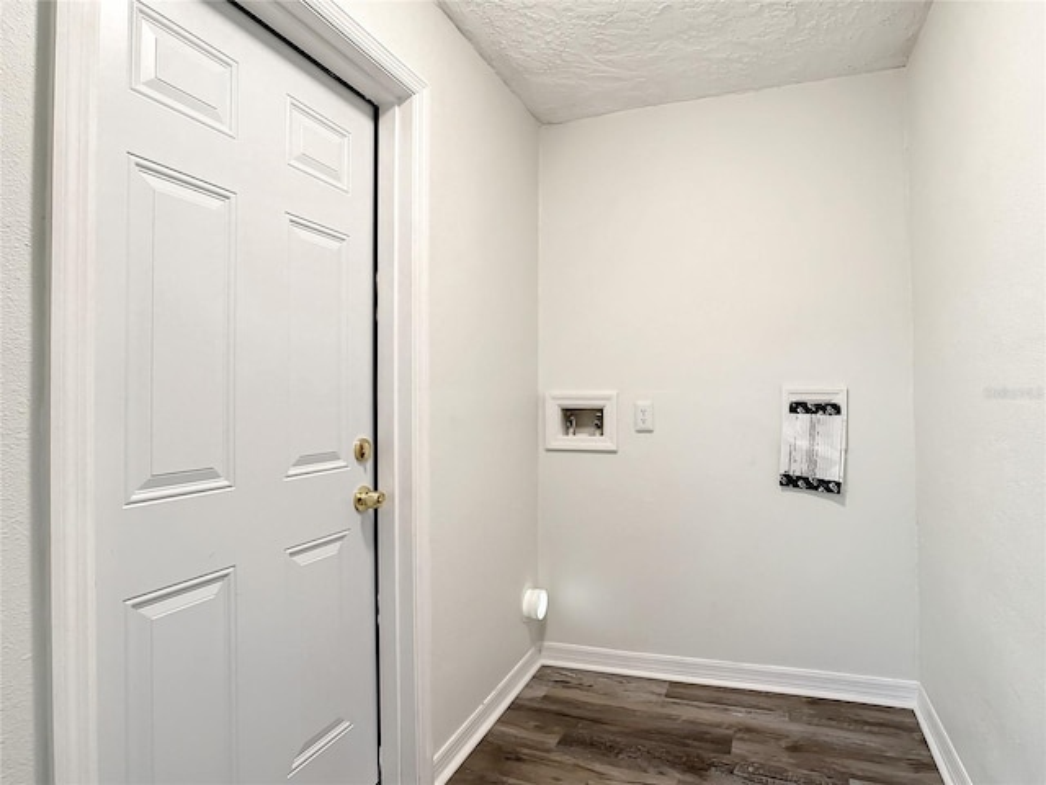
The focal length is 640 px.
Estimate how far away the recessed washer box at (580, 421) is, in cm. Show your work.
Endpoints: (544, 421), (616, 421)
Real size ≈ 32.0 cm
Apparent size = 616 − 544 = 72 px
Depth = focal length × real size ÷ apparent size = 640 × 32.0 ÷ 72 = 284.4 cm
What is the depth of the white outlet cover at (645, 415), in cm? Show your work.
Endpoints: (644, 400), (644, 433)
Real size ≈ 13.9 cm
Apparent size = 433 − 400 = 33 px
Depth = focal length × real size ÷ apparent size = 640 × 13.9 ÷ 33 = 269.6 cm
